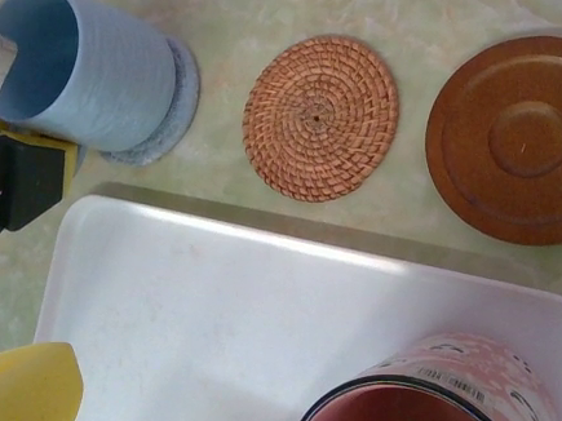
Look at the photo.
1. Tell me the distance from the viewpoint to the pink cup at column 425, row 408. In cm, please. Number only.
25.8
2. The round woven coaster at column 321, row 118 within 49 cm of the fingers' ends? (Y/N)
Y
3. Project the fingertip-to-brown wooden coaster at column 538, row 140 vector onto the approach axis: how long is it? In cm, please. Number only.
17.3
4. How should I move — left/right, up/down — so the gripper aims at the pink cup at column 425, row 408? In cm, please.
5.3 right, 15.1 down
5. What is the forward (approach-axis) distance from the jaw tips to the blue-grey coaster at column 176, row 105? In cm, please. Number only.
28.5
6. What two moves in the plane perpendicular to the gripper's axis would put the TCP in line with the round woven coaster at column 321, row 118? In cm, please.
0.1 left, 3.6 down
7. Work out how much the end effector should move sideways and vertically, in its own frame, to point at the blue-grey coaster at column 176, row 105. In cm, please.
10.7 left, 4.4 down
